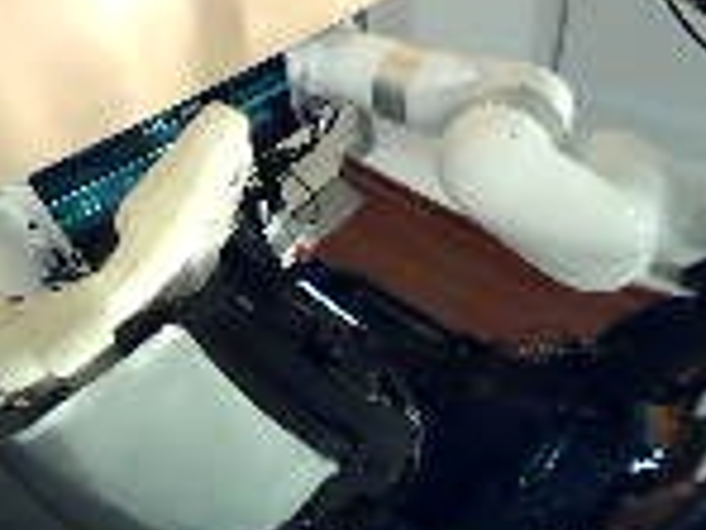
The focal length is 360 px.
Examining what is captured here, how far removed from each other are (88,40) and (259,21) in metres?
0.169

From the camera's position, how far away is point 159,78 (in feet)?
0.852

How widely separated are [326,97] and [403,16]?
0.989 m

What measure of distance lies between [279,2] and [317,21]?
0.218 feet

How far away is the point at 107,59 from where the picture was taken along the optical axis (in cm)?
21.6

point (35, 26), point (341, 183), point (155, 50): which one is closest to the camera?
point (35, 26)

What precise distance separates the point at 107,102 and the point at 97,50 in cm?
4.8

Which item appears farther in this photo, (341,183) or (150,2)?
(341,183)

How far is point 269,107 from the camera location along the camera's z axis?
0.443 m

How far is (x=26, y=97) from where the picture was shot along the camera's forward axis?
19.6 centimetres

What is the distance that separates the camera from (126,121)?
0.878ft

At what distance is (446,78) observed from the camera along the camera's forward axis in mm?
326

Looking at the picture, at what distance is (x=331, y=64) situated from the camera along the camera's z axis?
1.284 feet

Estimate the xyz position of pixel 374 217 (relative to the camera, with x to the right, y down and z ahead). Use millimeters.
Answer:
(100, -223, 1845)

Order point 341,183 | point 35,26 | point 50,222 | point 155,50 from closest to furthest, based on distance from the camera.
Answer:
point 35,26 → point 155,50 → point 50,222 → point 341,183

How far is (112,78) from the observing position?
230 mm

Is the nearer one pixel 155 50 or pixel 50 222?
pixel 155 50

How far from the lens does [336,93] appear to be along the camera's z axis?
416 mm

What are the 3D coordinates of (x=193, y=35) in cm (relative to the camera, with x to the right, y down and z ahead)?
(-14.0, -17.8, 25.1)

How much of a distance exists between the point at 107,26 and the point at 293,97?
0.287 m

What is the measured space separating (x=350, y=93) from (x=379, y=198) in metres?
1.503

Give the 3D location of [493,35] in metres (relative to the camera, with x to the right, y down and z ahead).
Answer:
(0.506, -0.680, 1.037)
